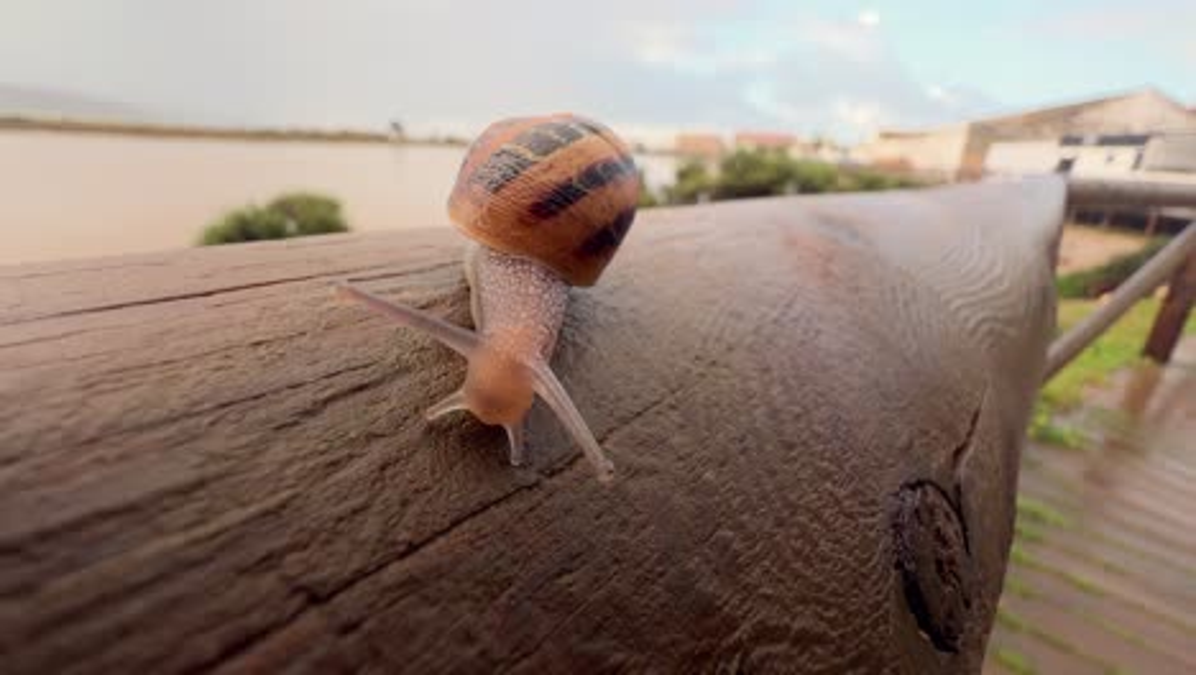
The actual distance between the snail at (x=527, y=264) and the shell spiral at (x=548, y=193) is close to 0.4 inches.
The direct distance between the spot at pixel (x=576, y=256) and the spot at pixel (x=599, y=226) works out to 0.2 inches.
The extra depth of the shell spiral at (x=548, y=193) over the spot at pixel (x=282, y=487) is 1.7 inches.
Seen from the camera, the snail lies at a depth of 4.5 inches.
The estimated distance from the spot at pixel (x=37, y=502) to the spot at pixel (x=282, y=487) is 0.7 inches.
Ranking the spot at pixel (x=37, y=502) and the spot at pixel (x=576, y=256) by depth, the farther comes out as the spot at pixel (x=576, y=256).
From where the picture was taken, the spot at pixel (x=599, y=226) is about 4.4 inches away.
